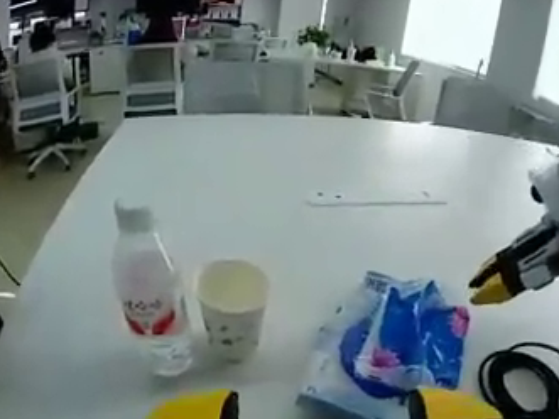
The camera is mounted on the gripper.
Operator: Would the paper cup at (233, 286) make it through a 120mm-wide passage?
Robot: yes
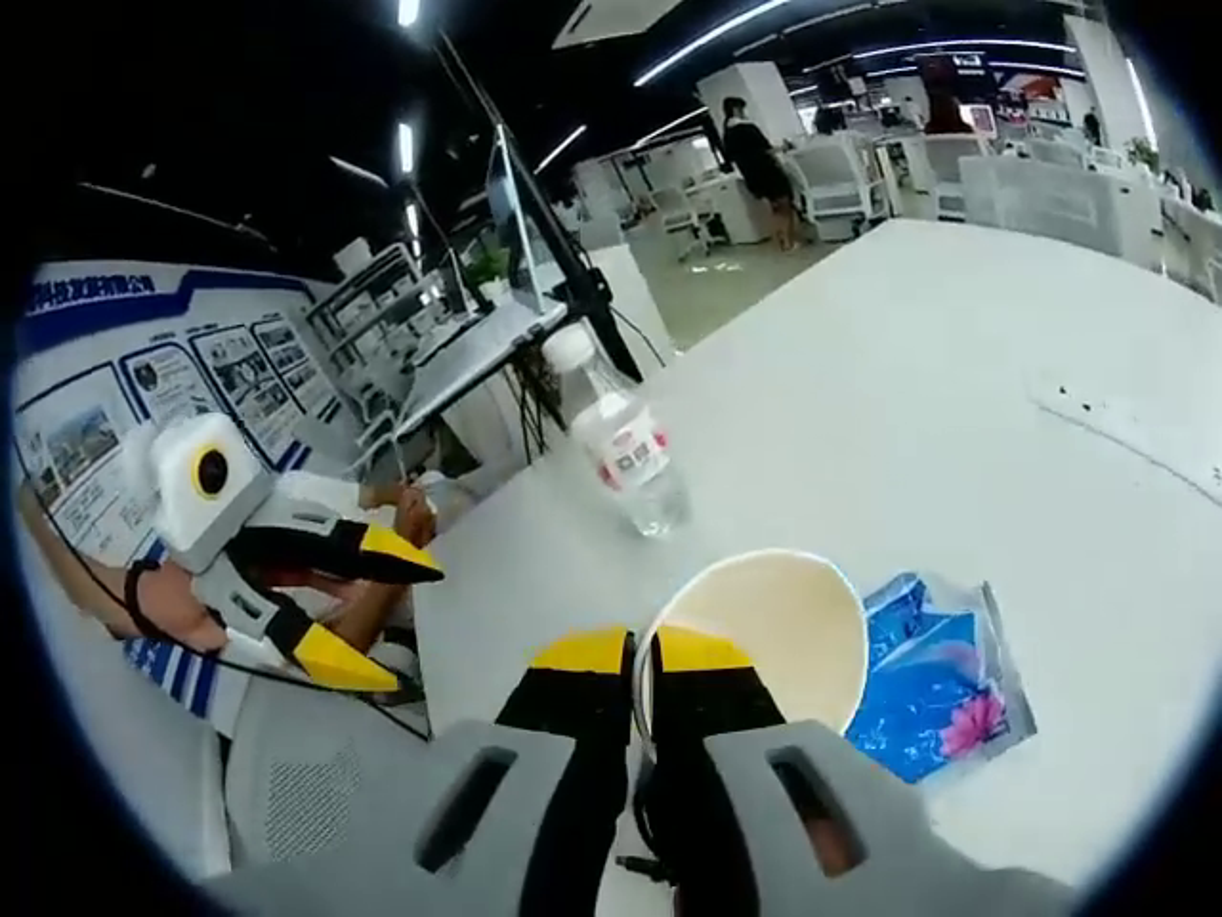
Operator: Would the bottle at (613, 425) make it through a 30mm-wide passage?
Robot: no
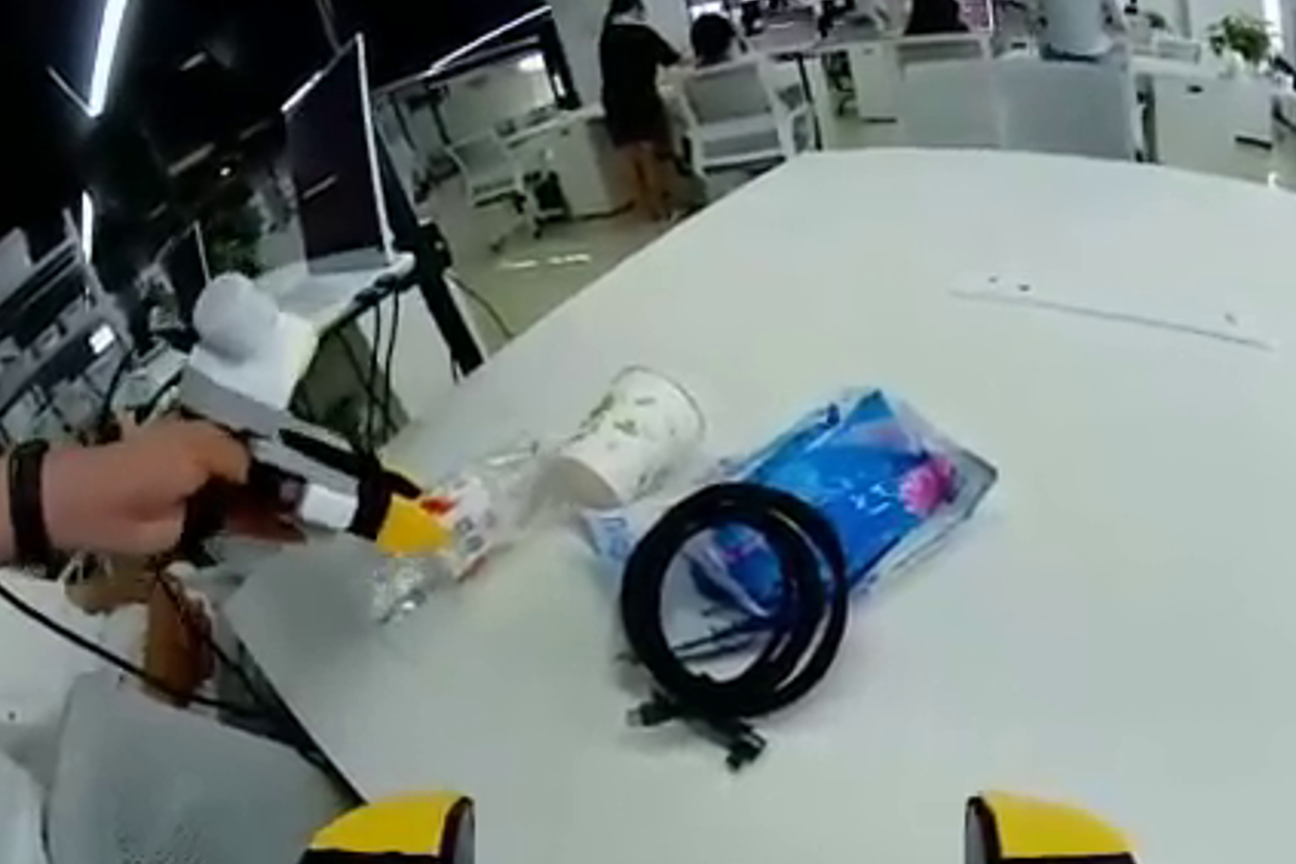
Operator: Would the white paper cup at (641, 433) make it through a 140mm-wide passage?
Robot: yes
